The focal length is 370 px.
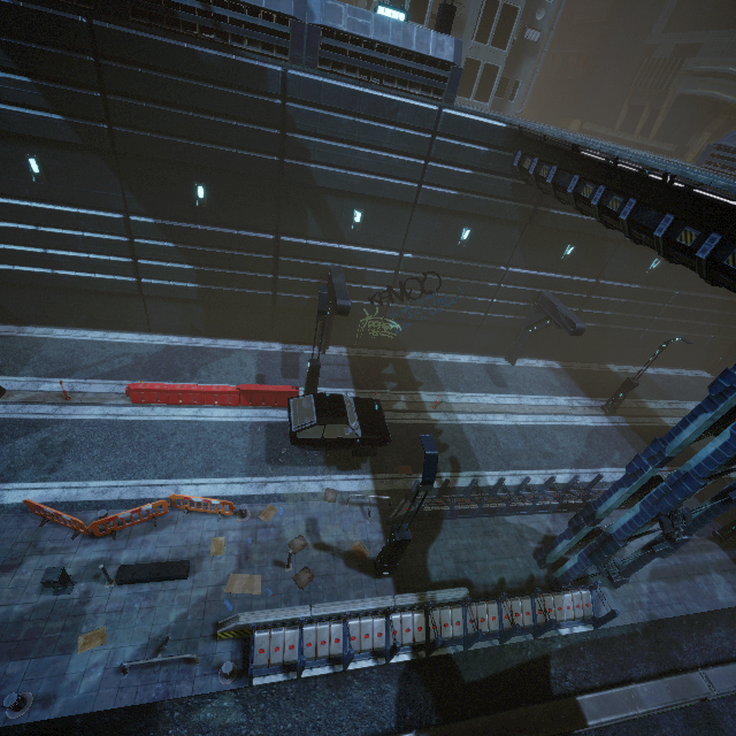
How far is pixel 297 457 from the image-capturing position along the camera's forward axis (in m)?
14.8

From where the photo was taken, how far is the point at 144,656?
9281mm

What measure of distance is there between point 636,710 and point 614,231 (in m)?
19.8

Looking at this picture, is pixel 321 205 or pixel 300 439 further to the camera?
pixel 321 205

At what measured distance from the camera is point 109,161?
45.8 ft

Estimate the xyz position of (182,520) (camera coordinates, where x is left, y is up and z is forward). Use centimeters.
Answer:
(606, -497, 1201)

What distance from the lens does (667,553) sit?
1155 cm

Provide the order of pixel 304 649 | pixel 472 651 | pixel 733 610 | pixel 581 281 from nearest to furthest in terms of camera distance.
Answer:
pixel 304 649 → pixel 472 651 → pixel 733 610 → pixel 581 281

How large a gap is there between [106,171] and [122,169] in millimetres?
604

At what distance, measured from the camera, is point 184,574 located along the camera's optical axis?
34.4ft

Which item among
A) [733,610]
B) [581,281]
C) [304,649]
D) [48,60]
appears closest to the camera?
[304,649]

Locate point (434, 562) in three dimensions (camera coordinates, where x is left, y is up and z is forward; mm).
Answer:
(-2267, -6683, 12617)

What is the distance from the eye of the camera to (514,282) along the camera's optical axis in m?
20.3

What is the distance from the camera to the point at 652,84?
32.6 metres

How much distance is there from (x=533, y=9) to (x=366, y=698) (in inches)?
1508

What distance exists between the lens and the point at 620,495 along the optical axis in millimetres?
10320

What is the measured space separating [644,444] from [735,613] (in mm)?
8096

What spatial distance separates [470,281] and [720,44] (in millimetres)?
31110

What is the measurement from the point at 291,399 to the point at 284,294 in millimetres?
6492

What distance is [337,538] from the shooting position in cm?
1258

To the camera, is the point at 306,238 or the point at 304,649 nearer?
the point at 304,649

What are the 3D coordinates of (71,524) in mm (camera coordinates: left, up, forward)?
(8713, -4619, 10828)

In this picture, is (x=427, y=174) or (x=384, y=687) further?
(x=427, y=174)
